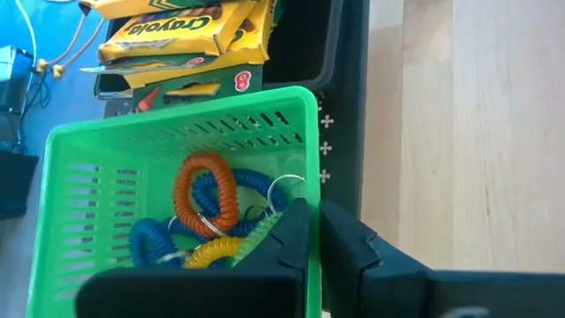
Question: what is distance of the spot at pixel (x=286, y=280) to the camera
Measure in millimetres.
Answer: about 35mm

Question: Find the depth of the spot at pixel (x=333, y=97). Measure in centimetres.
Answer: about 16.7cm

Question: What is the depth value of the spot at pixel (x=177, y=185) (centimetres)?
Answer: about 14.7cm

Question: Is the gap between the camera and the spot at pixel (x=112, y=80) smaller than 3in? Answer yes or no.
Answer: no

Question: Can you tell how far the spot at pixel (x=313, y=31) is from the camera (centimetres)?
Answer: about 14.9cm

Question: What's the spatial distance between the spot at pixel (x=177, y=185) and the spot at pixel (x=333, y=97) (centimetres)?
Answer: about 9.9cm

